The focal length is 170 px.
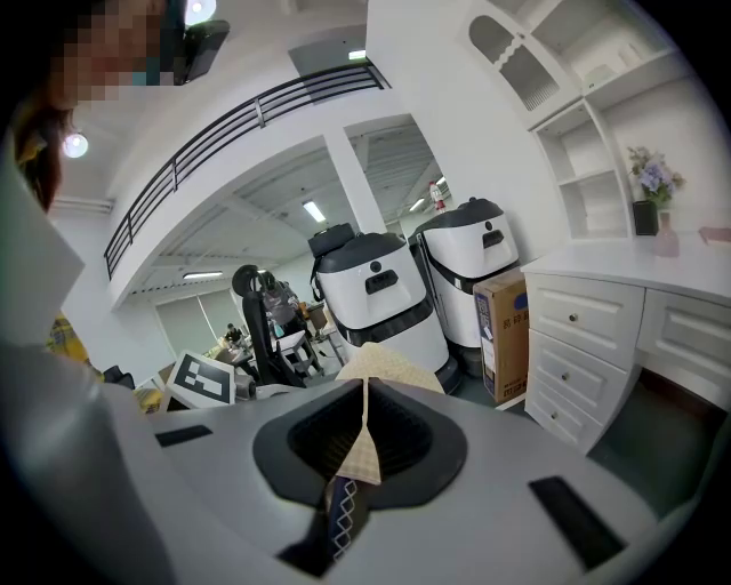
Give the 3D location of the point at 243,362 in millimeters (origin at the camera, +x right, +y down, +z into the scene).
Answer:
(-899, 506, 1057)

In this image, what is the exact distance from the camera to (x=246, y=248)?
12.905ft

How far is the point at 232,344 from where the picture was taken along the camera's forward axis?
4.660 m

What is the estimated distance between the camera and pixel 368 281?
2.578ft

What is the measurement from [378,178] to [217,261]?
4.324 m

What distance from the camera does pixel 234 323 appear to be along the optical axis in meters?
5.219

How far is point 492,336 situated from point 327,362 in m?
2.427

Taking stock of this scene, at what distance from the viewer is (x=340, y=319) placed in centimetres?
85.5

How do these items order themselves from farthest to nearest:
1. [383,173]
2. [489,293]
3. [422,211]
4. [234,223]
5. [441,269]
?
1. [422,211]
2. [383,173]
3. [234,223]
4. [441,269]
5. [489,293]

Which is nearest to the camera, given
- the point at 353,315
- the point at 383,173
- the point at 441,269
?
the point at 353,315

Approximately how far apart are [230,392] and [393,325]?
0.742 metres

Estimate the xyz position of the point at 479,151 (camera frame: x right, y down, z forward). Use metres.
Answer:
(0.799, -1.015, 0.894)

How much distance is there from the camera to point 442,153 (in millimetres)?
1281

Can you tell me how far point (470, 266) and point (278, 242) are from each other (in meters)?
5.072

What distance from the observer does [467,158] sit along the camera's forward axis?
40.58 inches

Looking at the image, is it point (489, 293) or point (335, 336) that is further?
point (335, 336)

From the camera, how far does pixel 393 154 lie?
252.0cm

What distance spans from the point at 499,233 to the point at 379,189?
3779 mm

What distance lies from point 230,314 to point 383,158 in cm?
647.0

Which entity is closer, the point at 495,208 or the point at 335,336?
the point at 495,208

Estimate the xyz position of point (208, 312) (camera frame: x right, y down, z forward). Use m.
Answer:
(-5.006, 0.598, 4.312)

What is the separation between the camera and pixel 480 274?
2.690 feet

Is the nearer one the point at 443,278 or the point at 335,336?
the point at 443,278
